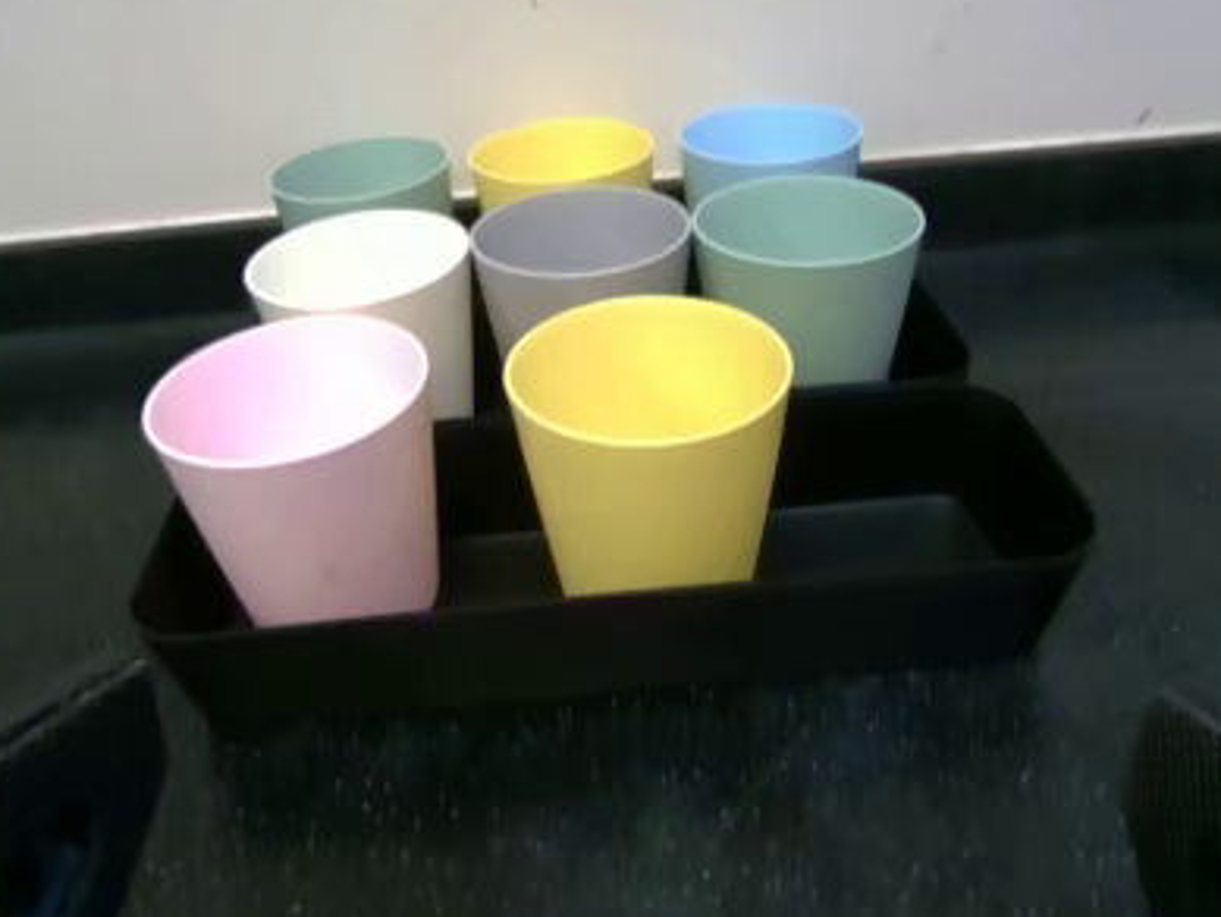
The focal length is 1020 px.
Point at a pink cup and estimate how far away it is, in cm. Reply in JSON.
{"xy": [302, 466], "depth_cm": 26.5}
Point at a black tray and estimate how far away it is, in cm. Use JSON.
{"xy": [645, 642], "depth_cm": 29.5}
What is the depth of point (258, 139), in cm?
55.3
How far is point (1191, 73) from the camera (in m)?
0.565
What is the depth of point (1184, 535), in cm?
35.9
